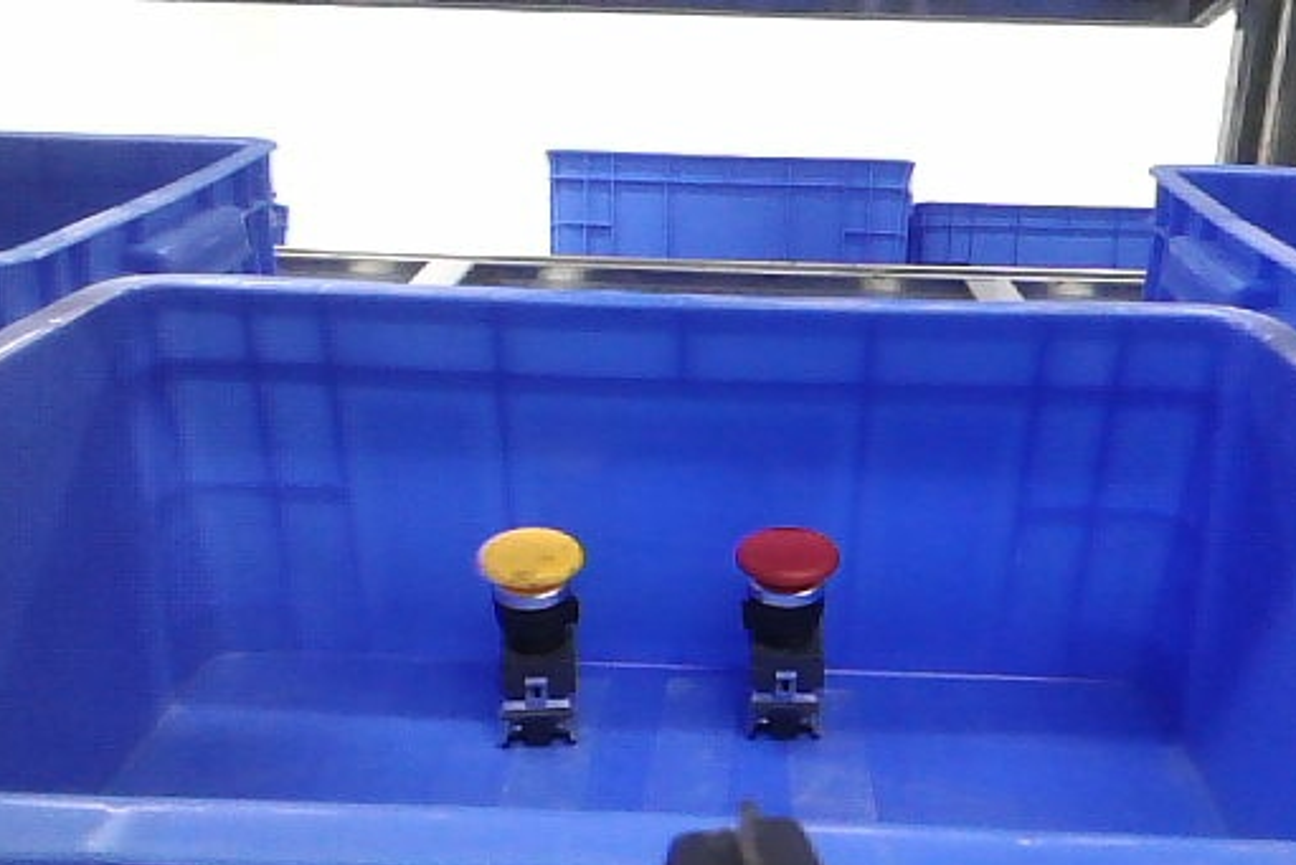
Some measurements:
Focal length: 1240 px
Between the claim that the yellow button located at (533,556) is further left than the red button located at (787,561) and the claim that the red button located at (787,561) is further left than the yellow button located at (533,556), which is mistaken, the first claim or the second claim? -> The second claim.
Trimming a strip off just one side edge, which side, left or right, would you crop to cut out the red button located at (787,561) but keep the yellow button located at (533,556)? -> Right.
